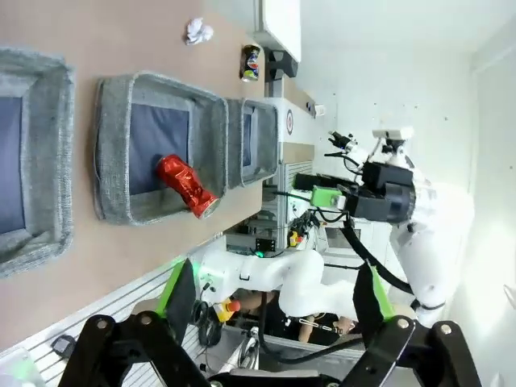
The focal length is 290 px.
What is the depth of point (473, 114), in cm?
292.2
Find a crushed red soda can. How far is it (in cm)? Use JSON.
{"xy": [178, 175], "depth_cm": 48.9}
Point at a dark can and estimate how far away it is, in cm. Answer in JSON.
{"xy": [250, 72], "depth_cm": 81.0}
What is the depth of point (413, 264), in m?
0.45
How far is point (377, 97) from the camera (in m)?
3.42
